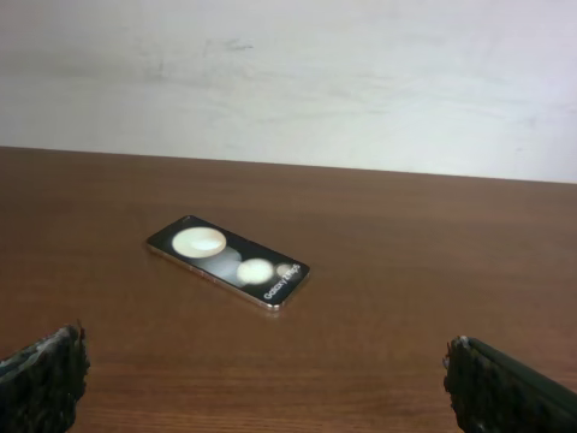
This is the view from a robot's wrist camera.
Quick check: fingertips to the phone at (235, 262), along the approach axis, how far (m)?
The phone at (235, 262) is 0.263 m ahead.
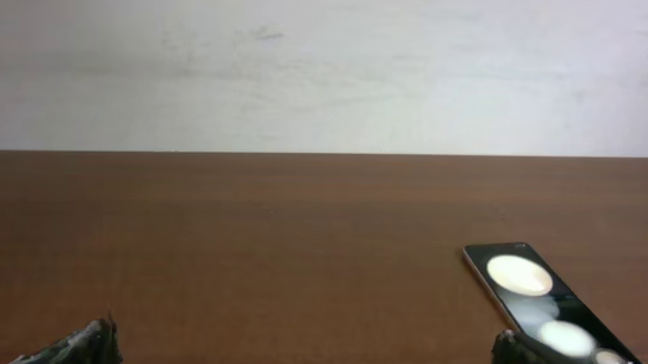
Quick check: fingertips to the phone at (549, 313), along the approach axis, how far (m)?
The phone at (549, 313) is 0.192 m ahead.
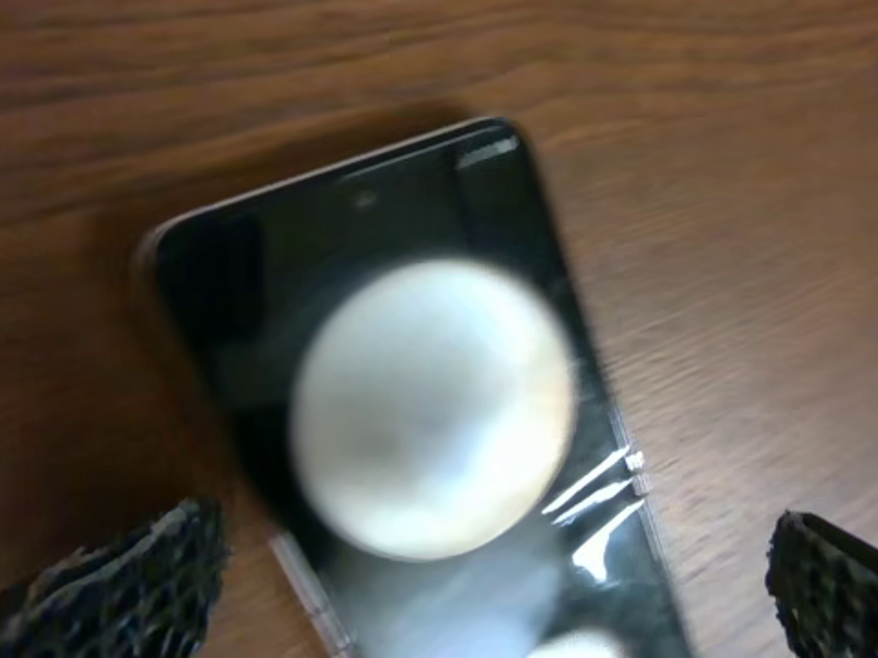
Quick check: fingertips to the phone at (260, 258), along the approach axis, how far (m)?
The phone at (260, 258) is 0.015 m ahead.
